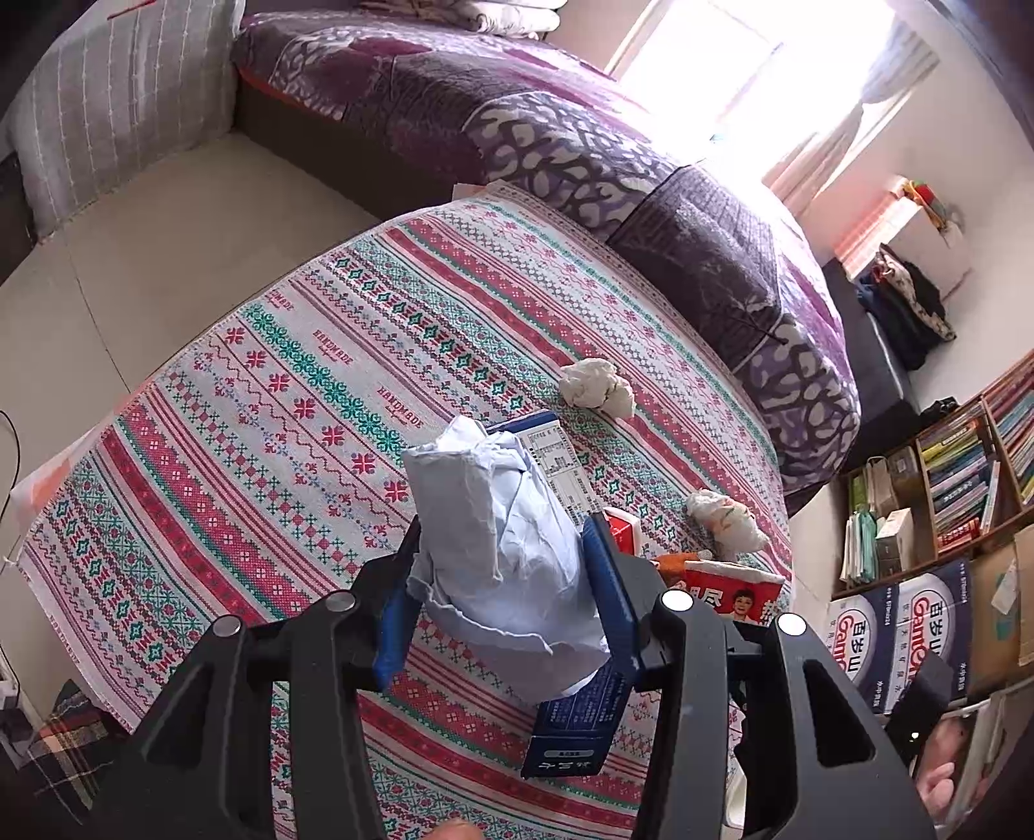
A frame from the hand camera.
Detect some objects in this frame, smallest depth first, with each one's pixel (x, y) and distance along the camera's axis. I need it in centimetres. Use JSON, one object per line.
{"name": "crumpled tissue", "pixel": [498, 565], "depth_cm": 9.0}
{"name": "crumpled tissue", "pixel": [735, 528], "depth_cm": 30.3}
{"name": "purple patterned bed", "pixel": [457, 105], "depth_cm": 46.3}

